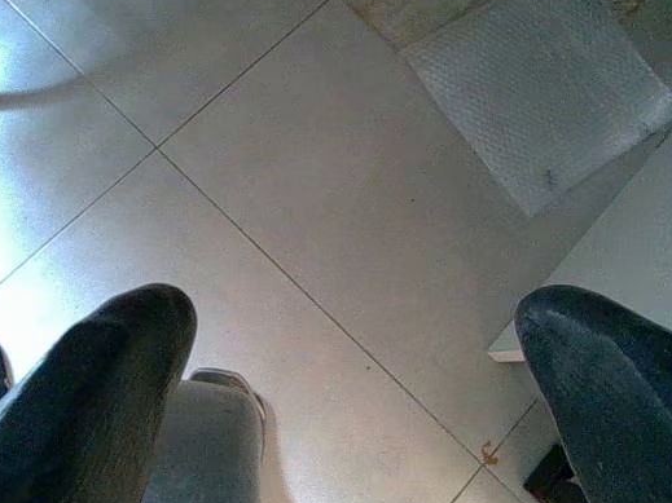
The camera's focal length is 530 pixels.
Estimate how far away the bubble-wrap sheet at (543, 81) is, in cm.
76.4
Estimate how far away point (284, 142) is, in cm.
68.9
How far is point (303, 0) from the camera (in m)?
0.729
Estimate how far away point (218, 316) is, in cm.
64.2
